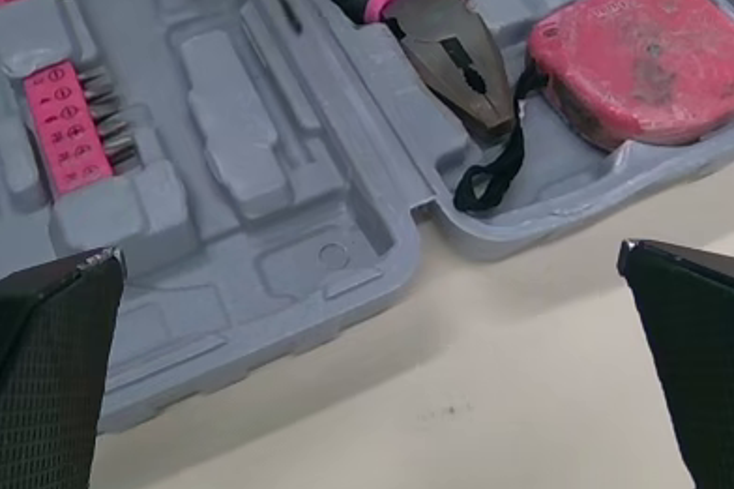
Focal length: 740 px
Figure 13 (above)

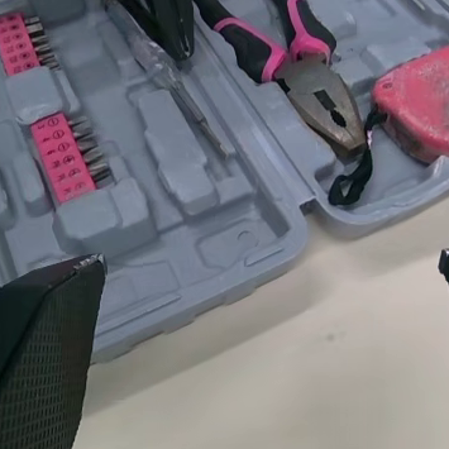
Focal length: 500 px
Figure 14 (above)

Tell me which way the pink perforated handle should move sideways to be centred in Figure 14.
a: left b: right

b

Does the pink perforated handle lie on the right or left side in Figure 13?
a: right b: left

b

